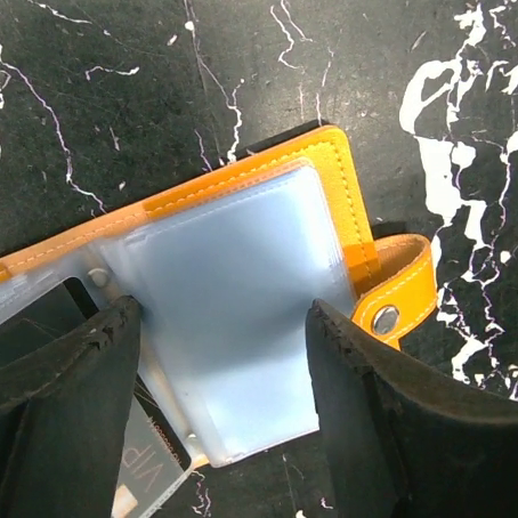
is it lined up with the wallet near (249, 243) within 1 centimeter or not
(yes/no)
no
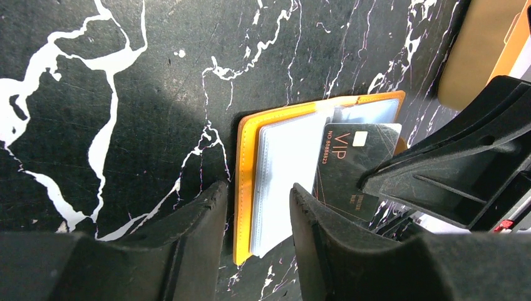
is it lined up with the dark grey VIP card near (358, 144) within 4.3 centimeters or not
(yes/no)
no
